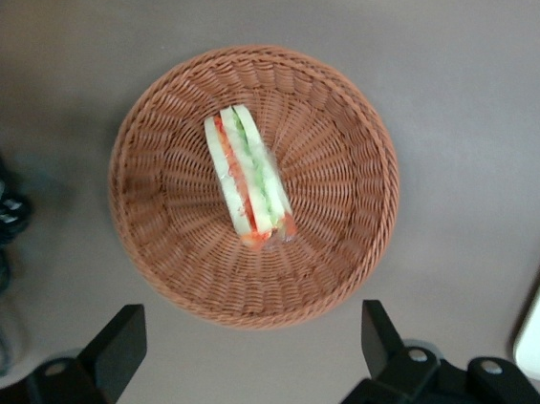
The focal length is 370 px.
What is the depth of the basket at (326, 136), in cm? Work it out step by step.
Real span ≈ 28.7 cm
Edge pixels: (110, 187), (398, 187)
Span in pixels = 398 − 110 = 288 px
Depth = focal length × real span ÷ span in pixels = 370 × 28.7 ÷ 288 = 36.9 cm
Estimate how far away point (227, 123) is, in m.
0.365
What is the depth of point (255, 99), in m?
0.397
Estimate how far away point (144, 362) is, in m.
0.450
